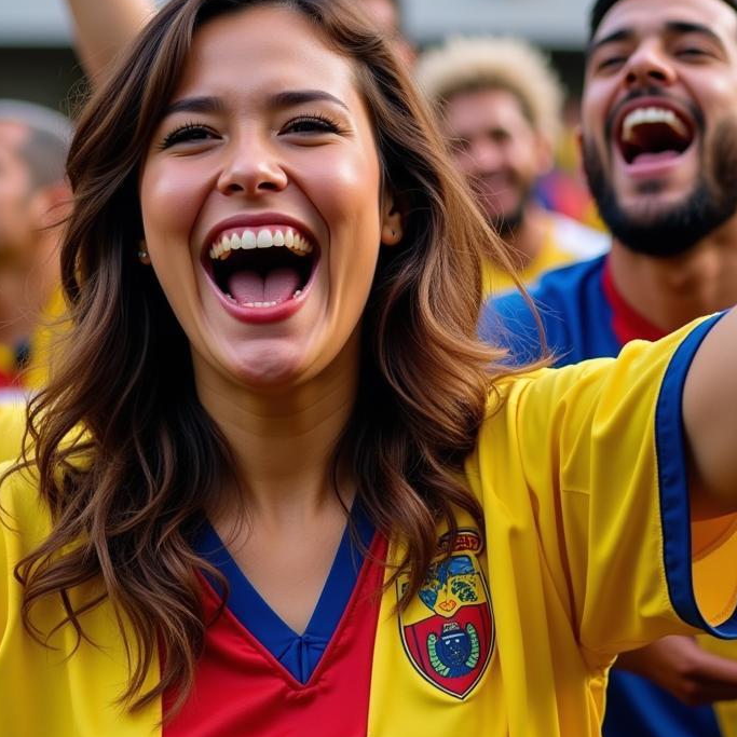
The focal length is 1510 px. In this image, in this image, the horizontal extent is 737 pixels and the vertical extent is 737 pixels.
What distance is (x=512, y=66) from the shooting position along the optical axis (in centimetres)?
657

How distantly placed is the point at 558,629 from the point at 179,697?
0.54m

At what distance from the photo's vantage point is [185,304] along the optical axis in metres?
2.31

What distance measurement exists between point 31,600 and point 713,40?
2082 mm

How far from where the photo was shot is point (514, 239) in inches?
236

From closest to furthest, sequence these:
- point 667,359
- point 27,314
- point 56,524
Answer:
1. point 667,359
2. point 56,524
3. point 27,314

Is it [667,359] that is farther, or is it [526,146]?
[526,146]

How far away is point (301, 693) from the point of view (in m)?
2.10

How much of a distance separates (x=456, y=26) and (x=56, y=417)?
757 inches

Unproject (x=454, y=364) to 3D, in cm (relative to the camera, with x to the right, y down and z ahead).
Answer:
(13, -1, 235)

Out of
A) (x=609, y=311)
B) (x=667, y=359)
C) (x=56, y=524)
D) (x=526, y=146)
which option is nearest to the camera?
(x=667, y=359)

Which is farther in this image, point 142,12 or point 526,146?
point 526,146

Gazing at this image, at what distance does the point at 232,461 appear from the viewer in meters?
2.42

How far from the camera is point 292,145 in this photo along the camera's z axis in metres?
2.29

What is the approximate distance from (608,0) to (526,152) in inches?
103

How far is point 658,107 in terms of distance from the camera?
3.39m

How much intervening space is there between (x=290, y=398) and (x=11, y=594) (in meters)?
0.52

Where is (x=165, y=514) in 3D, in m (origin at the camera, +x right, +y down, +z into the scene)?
(-0.32, 0.23, 2.34)

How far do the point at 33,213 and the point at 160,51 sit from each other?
3.64 m

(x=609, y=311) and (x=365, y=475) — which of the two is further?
(x=609, y=311)

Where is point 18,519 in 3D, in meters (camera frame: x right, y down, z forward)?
(-0.54, 0.23, 2.30)

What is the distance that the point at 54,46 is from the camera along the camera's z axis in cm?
2021

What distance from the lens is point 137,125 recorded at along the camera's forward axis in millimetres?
2351
